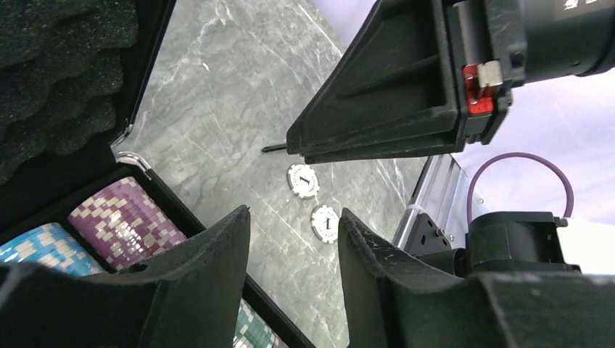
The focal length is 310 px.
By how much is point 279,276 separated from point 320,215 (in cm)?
7.8

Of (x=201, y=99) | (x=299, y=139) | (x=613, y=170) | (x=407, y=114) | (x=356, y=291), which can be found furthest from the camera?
(x=613, y=170)

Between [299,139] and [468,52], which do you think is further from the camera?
[299,139]

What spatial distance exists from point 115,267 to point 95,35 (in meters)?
0.117

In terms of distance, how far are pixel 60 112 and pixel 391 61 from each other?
0.151 meters

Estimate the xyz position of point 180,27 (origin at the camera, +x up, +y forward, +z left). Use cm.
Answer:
(14.4, 30.2, 12.3)

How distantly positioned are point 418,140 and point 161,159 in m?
0.188

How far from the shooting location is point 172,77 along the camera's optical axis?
0.275m

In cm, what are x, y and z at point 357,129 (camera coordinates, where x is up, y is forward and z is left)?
(2.0, 13.1, -2.1)

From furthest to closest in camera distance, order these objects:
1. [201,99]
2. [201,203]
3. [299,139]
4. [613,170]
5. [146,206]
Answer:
[613,170] > [201,99] > [201,203] > [146,206] > [299,139]

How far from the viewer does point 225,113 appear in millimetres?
297

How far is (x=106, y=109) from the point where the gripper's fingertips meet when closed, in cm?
11.3

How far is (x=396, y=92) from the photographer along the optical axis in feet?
0.422

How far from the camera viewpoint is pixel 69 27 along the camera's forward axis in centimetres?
11.1

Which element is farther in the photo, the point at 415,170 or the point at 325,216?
the point at 415,170

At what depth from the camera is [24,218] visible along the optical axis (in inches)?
5.92

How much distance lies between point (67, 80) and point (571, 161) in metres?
0.616

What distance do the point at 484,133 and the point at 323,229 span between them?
0.648ft

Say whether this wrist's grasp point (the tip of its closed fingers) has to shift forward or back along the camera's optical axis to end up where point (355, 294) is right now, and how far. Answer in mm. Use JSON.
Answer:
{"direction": "back", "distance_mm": 53}

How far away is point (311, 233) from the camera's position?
1.003ft

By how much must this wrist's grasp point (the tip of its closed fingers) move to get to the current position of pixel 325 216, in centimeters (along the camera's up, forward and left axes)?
(-2.4, 17.2, -2.5)

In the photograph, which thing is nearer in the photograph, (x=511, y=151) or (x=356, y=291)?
(x=356, y=291)

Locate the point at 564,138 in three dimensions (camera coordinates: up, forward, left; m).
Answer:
(0.056, 0.464, -0.387)

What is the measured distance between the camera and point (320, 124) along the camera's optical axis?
0.140 m

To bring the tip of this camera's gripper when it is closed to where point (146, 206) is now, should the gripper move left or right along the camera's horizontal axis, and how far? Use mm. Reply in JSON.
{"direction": "left", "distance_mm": 86}

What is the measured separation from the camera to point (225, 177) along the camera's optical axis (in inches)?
10.65

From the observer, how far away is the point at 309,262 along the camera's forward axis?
0.954 ft
